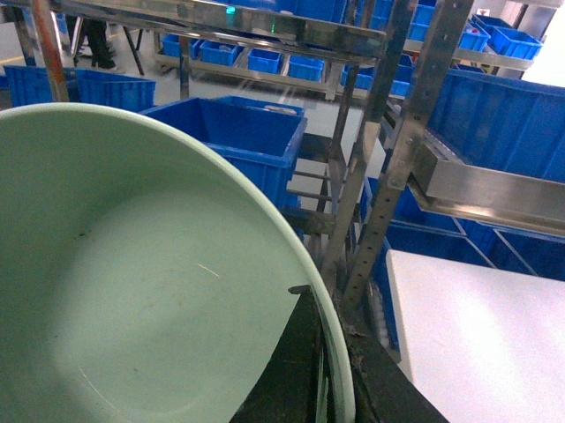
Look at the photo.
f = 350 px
Query: Depth to the glossy pale mint-green bowl near (133, 292), please.
Result: Somewhere near 117 mm.
Query: Could you work out the distance between point (438, 280) and the glossy pale mint-green bowl near (133, 292)?
Result: Close to 650 mm.
Query: Point (438, 280) vs point (314, 330): is the first one nearer the camera?
Result: No.
Query: What distance is point (69, 341) from the camera at?
Result: Roughly 118 mm.
Query: Work out how far point (488, 250) is from point (66, 367).
Result: Best guess: 1578 mm.
